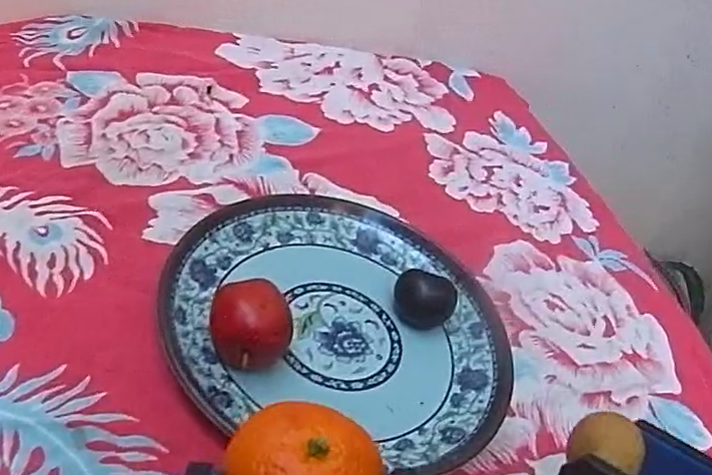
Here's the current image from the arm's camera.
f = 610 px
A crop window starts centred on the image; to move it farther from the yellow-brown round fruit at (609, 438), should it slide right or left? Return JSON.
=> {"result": "left"}
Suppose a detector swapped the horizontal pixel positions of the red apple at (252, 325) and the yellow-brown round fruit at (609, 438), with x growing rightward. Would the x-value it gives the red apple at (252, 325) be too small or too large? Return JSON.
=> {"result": "too large"}
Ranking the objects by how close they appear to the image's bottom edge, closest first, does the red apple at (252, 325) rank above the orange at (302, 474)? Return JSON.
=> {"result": "no"}
